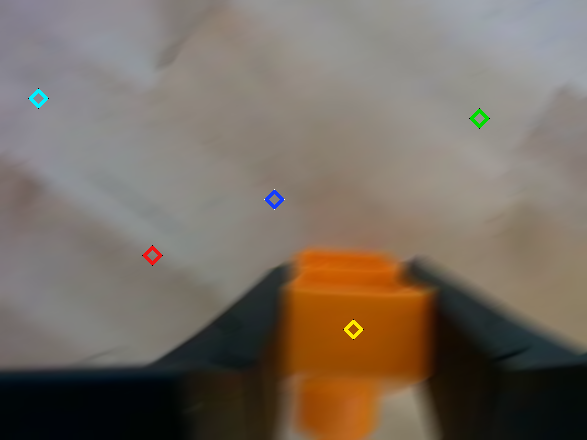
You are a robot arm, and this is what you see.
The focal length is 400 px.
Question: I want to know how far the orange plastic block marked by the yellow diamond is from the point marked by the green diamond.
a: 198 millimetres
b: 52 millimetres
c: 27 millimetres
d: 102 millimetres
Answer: d

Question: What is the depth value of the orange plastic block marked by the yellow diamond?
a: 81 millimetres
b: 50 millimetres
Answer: a

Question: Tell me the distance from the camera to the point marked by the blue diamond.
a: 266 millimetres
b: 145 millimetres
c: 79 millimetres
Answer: b

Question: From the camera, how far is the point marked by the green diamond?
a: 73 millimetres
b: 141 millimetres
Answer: b

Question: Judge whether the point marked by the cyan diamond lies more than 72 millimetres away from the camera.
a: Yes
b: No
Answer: a

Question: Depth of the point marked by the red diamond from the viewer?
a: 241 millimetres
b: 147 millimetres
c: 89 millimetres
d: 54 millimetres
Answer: b

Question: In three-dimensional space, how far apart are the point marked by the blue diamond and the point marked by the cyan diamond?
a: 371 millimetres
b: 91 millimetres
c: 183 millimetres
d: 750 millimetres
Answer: b

